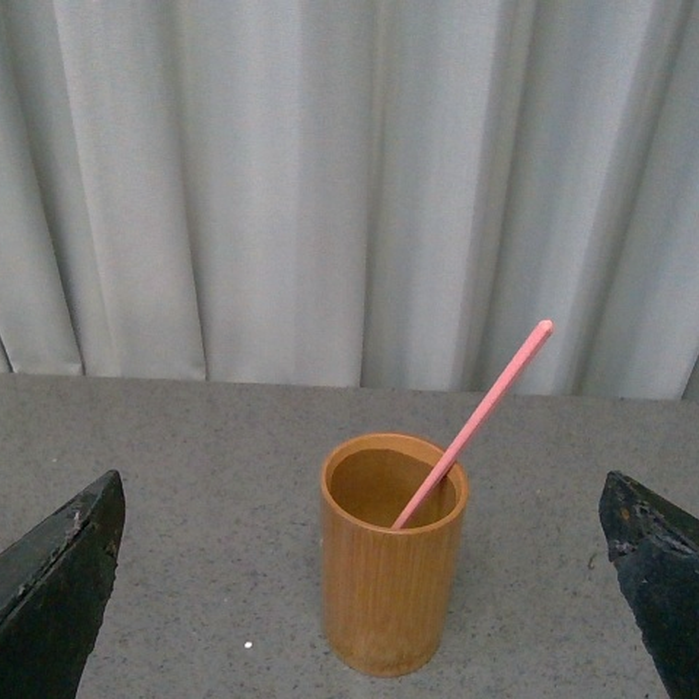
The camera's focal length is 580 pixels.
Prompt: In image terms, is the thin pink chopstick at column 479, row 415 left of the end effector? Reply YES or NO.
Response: NO

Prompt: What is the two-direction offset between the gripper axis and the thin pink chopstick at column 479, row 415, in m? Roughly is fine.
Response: right 0.09, then down 0.11

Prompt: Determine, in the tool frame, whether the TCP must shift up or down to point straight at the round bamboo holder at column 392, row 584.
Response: down

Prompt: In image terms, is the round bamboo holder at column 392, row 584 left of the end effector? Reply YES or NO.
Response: NO

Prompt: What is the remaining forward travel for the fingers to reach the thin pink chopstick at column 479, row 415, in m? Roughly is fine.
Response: 0.18

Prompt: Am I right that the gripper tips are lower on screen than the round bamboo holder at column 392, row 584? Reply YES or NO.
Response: NO

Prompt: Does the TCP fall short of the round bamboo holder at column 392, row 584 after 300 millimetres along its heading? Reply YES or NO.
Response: NO

